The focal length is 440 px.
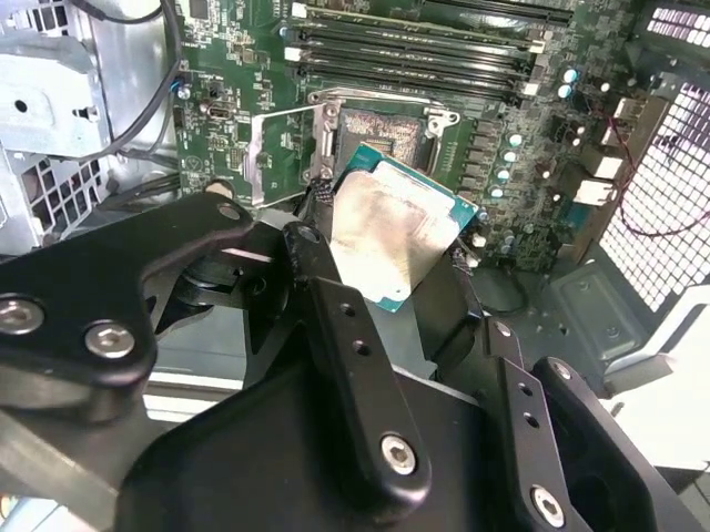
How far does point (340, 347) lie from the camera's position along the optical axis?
76mm

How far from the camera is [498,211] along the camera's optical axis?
13.32 inches

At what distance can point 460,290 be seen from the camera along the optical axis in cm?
13.3

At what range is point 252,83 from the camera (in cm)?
28.8

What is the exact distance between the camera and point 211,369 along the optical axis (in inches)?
9.48

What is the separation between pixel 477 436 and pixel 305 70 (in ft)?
0.817

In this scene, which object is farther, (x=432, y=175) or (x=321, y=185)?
(x=432, y=175)

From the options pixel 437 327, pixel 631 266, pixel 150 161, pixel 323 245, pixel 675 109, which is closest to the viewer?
pixel 323 245

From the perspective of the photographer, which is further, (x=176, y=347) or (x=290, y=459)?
(x=176, y=347)

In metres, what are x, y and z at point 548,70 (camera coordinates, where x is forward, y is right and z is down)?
(0.279, 0.125, -0.124)

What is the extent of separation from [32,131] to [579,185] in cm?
32.7

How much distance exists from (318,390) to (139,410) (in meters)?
0.028

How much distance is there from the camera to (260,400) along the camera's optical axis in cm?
6.8

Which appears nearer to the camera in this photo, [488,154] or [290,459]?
[290,459]

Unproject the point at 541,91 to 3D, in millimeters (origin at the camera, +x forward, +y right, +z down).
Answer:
(286, 124, -113)

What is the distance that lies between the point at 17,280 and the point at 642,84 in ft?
1.098

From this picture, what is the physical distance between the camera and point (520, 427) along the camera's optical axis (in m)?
0.080

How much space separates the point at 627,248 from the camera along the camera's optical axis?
11.04 inches

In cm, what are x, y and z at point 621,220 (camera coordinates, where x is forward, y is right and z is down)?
(28.8, 17.7, -2.9)

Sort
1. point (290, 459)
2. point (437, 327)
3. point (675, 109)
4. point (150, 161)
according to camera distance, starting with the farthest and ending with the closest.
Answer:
point (150, 161) > point (675, 109) > point (437, 327) > point (290, 459)

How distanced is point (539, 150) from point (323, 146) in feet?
0.501

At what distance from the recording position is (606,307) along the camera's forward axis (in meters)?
0.276
